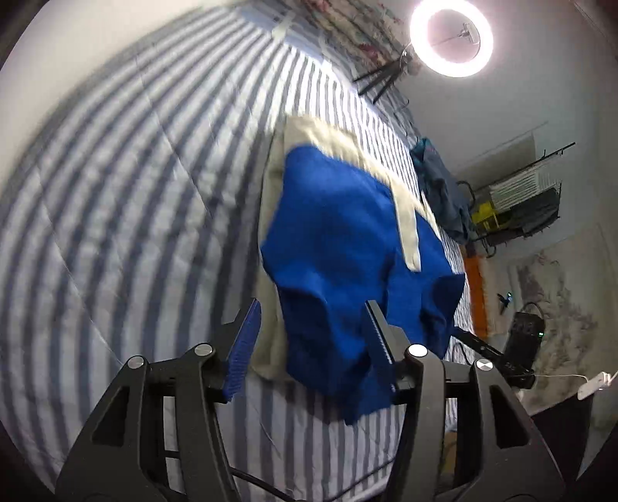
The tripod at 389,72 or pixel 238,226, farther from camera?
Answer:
The tripod at 389,72
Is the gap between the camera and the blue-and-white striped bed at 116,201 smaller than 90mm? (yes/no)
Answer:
No
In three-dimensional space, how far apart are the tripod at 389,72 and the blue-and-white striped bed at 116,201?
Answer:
704mm
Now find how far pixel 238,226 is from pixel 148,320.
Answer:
104mm
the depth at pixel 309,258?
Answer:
165mm
